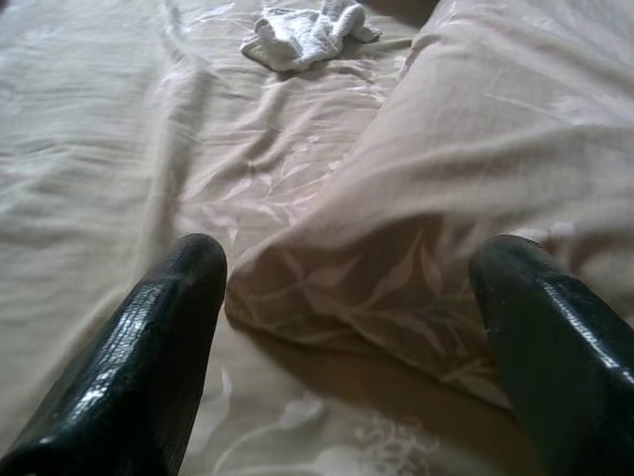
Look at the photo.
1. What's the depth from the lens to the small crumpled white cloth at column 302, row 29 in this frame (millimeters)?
~515 mm
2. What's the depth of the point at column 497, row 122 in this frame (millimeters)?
~253 mm
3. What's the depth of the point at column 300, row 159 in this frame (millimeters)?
~386 mm
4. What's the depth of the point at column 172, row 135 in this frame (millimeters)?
~396 mm
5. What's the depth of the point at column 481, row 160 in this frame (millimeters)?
~225 mm
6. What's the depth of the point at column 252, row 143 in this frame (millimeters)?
~397 mm
